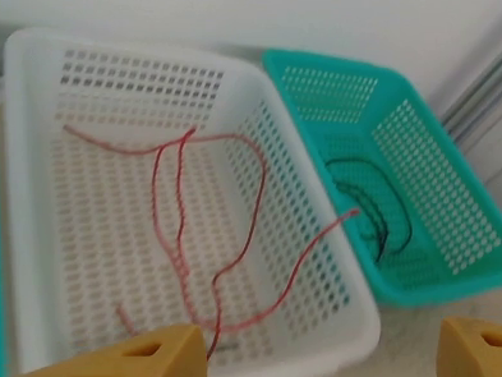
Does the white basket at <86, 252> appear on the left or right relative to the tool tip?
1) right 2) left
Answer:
2)
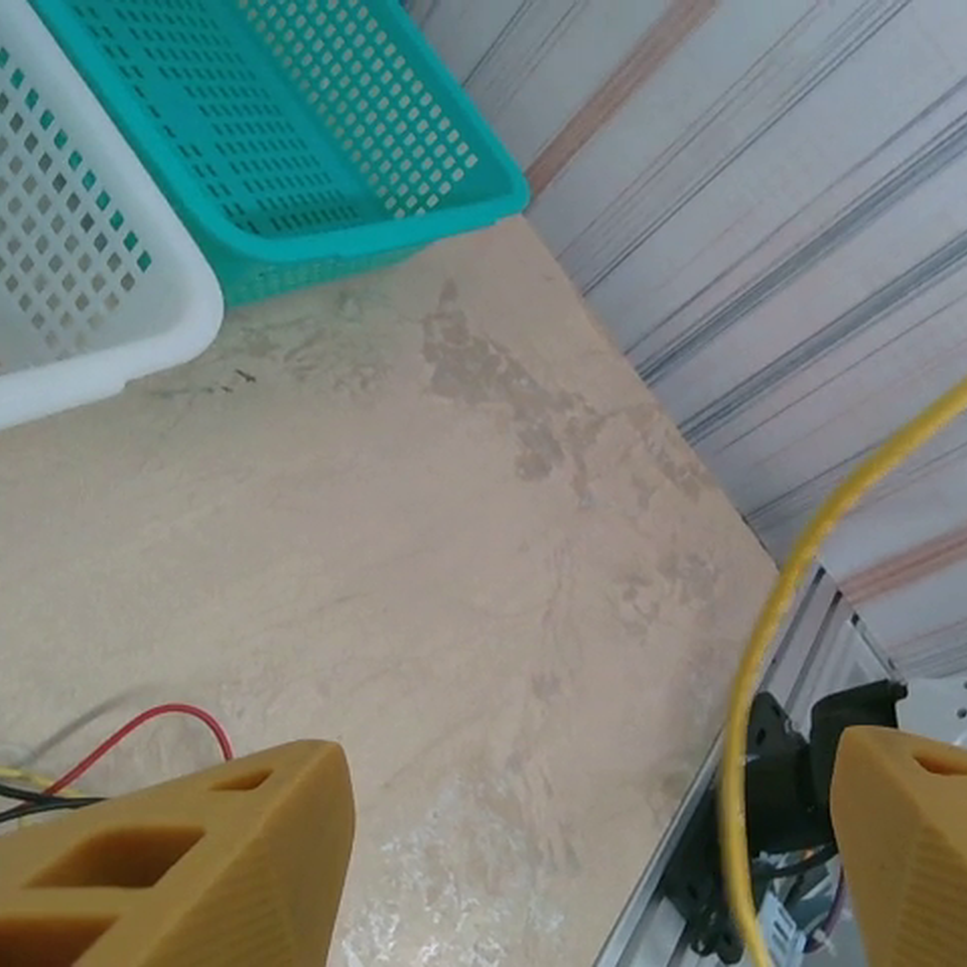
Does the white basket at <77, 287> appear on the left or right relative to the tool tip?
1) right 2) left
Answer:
2)
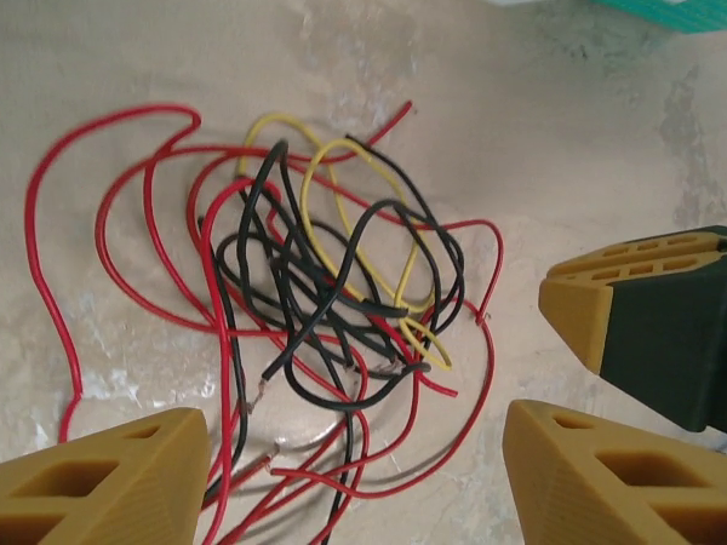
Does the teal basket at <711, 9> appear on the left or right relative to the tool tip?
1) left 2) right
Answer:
2)
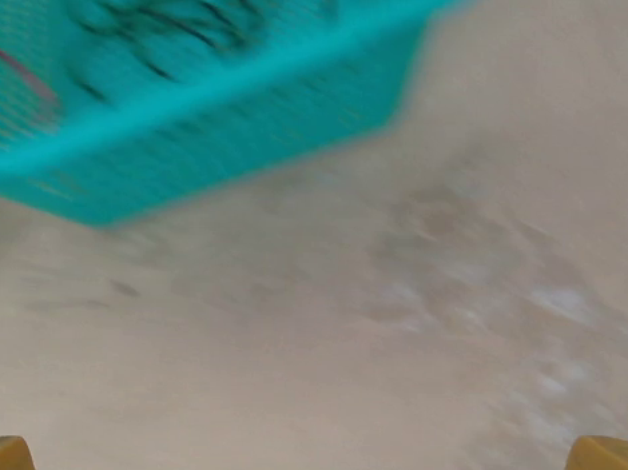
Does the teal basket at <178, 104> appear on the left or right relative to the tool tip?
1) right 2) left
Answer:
2)
